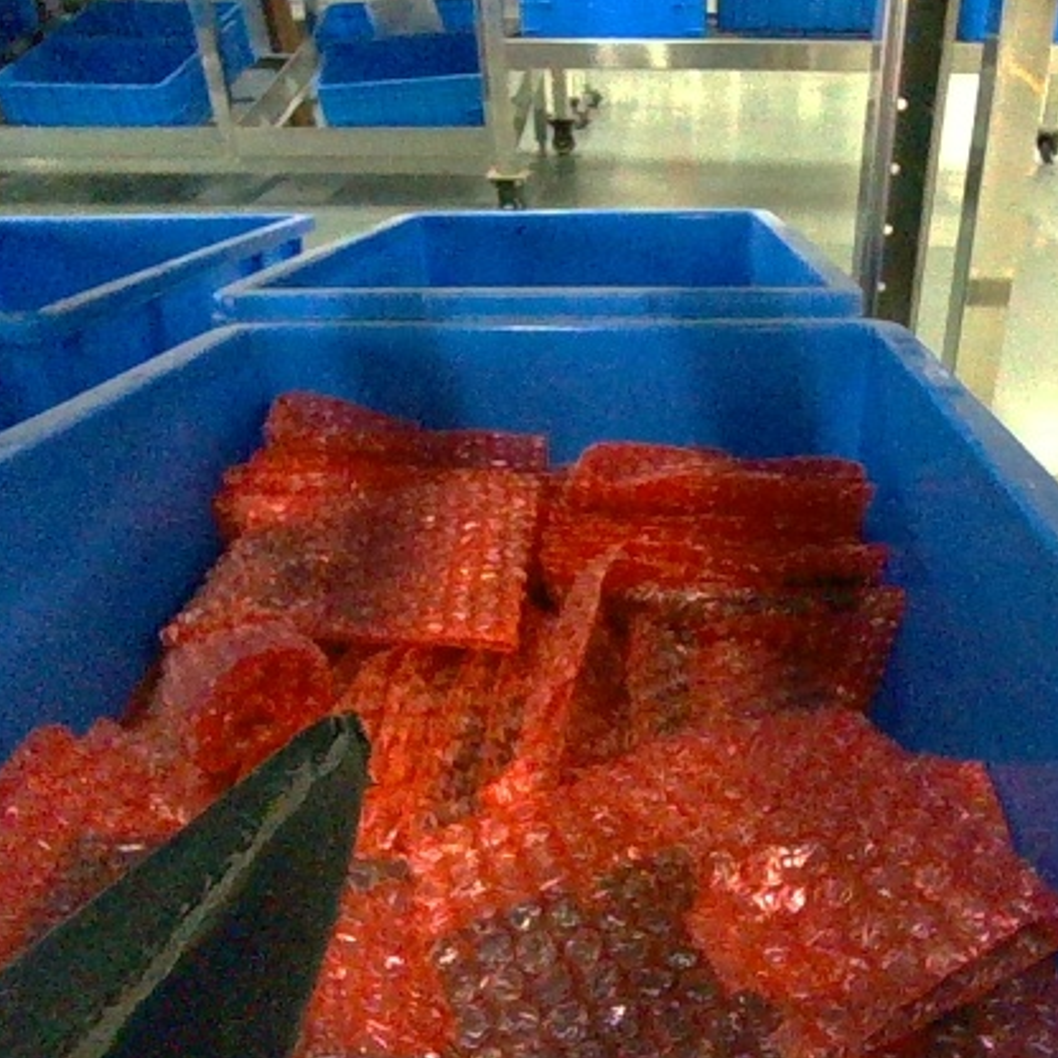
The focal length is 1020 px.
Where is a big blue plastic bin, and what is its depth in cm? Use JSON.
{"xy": [459, 263], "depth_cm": 97.0}
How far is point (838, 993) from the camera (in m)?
0.22
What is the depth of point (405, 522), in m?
0.43
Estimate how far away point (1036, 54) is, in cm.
72.3
